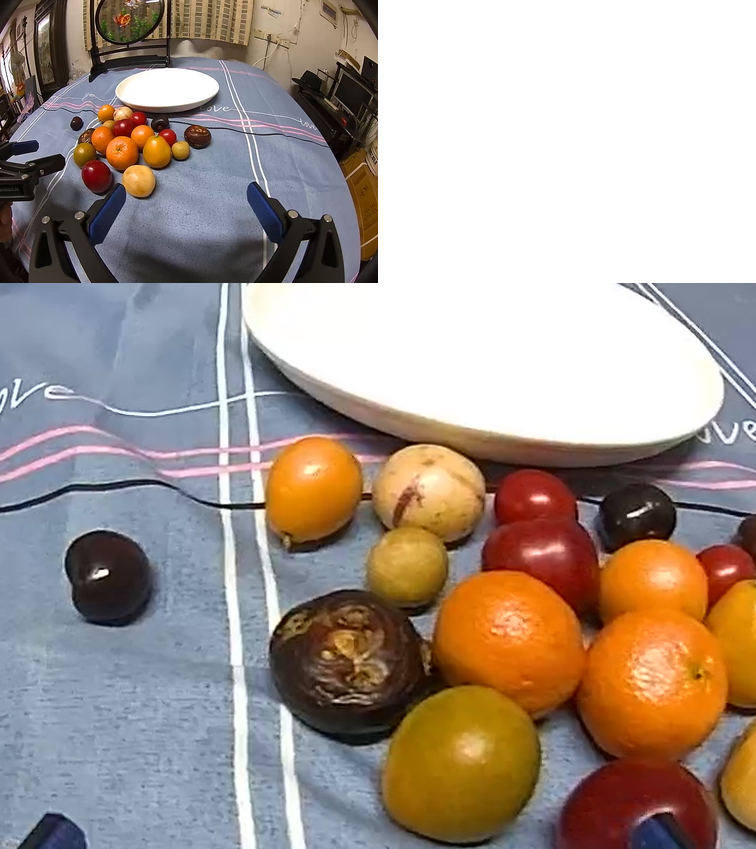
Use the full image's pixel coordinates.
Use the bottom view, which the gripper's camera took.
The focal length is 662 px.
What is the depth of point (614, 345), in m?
0.352
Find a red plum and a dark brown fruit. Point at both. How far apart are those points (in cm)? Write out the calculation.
Red plum: at (613, 818), depth ≈ 14.1 cm
Dark brown fruit: at (350, 660), depth ≈ 18.0 cm
Offset in the image plane ≈ 7.1 cm
Depth offset = 18.0 - 14.1 = 3.9 cm
Straight-line distance = sqrt(offset in the image plane^2 + depth offset^2) = sqrt(7.1^2 + 3.9^2) = 8.1 cm
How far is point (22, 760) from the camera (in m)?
0.174
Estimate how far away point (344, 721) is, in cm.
17.8
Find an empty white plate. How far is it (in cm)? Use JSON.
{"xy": [483, 345], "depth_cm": 34.4}
